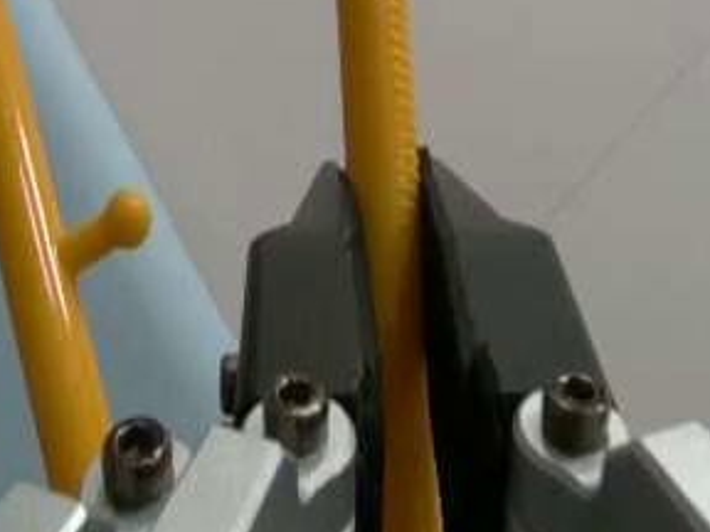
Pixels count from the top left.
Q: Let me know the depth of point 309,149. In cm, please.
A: 69.1 cm.
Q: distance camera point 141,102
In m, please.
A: 0.721 m.
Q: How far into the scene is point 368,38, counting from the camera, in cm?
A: 12.8 cm.
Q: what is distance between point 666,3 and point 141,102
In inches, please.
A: 17.9 in.
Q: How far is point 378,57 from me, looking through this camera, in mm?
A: 128 mm.
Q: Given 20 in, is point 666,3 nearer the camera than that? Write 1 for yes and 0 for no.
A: 0
